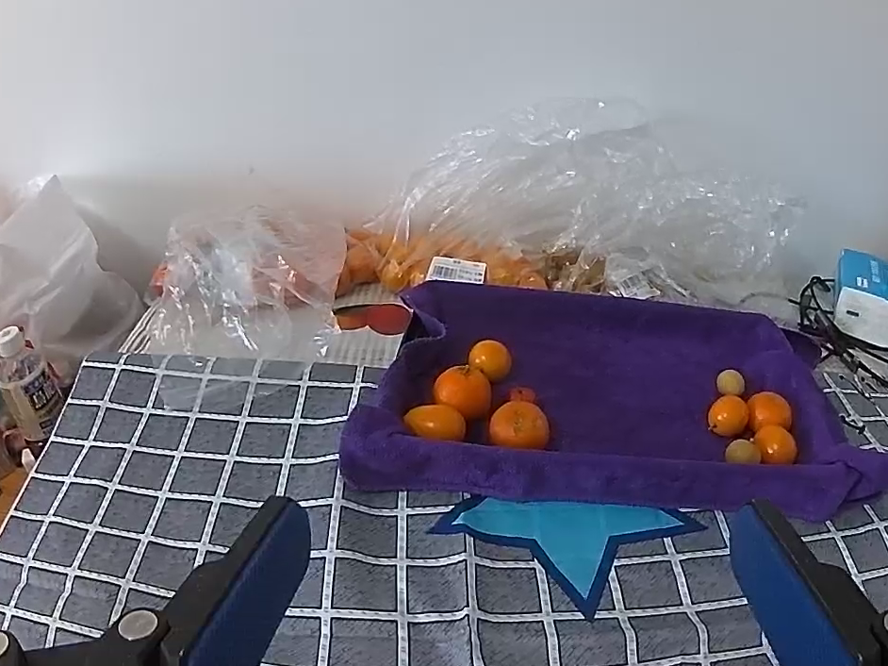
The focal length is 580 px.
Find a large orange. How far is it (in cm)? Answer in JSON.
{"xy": [464, 387], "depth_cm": 40.6}
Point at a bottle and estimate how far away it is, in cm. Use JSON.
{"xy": [35, 399], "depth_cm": 41.5}
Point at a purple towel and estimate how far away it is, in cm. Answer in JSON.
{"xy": [621, 374], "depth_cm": 48.5}
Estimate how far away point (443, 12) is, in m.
0.52
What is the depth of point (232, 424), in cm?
39.3
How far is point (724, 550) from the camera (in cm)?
34.5
